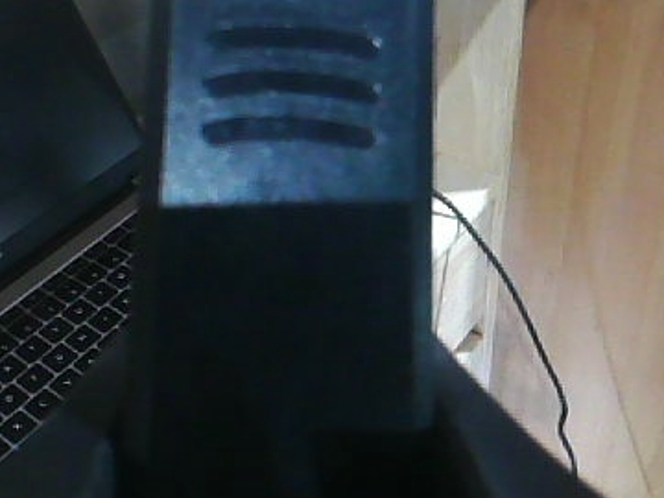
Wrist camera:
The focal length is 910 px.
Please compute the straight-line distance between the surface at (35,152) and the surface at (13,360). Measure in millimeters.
It comes to 154 mm.

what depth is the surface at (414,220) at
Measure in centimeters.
Its depth is about 9.3 cm.

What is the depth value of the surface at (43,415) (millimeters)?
About 537 mm from the camera.

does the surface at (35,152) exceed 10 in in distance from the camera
yes

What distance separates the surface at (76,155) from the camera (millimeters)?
I'd say 658 mm.

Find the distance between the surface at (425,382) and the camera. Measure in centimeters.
Around 9.4 cm.

